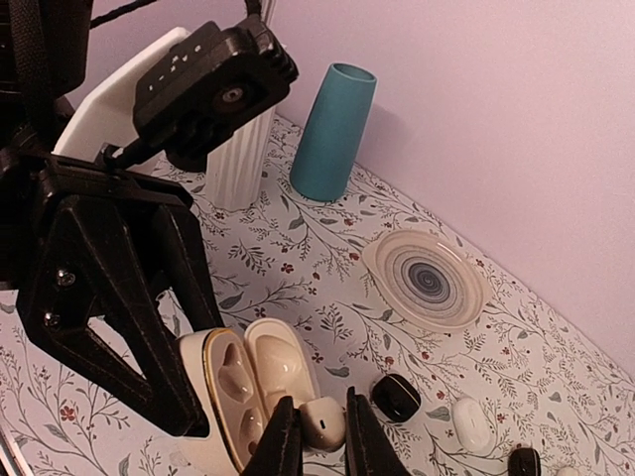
A shout from the camera bounces off each object. Which of the white earbud @ x=322, y=421 or the ribbed white vase @ x=238, y=164 sends its echo back quicker?
=> the white earbud
If the image were rotated a full 360 degrees, which side would the striped plate @ x=427, y=280 be on, left or right?
=> right
If this image were displayed mirrored, would the part of the striped plate @ x=427, y=280 show up on the right or left half?
=> left
